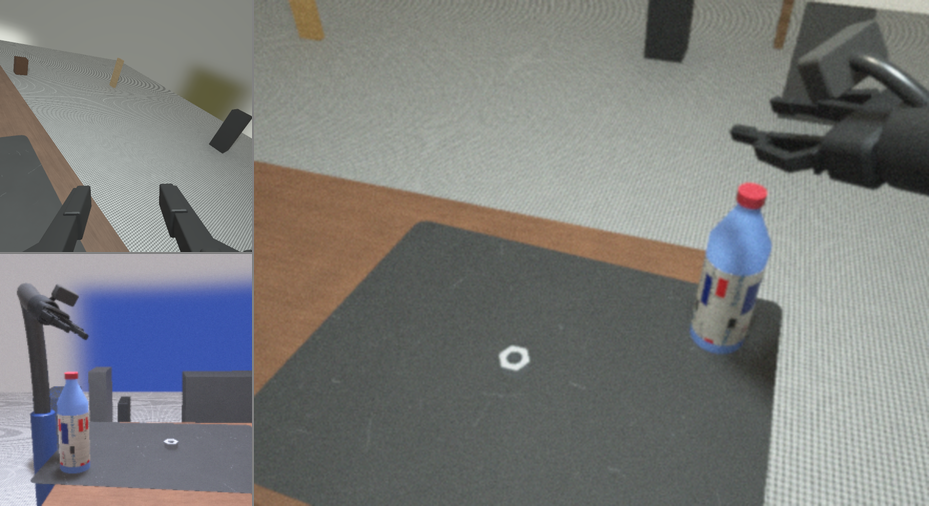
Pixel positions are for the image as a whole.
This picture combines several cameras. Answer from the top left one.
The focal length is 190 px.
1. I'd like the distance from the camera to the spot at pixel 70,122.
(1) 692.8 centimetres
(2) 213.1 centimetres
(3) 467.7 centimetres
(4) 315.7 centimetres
(2)
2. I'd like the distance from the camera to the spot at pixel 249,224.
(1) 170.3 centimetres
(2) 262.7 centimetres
(1)
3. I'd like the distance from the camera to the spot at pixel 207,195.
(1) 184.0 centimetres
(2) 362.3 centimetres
(1)
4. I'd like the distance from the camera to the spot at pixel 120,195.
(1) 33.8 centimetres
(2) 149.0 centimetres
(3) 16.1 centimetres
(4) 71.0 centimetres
(2)
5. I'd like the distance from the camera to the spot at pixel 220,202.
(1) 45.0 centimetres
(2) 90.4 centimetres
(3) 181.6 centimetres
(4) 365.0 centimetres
(3)
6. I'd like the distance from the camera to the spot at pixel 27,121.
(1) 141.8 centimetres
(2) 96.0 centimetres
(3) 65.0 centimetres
(3)
